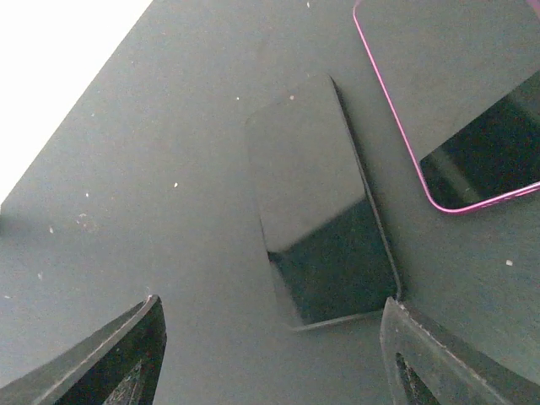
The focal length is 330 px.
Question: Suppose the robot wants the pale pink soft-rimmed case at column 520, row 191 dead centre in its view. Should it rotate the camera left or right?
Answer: Right

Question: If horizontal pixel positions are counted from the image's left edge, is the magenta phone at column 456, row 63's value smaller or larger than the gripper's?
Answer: Larger

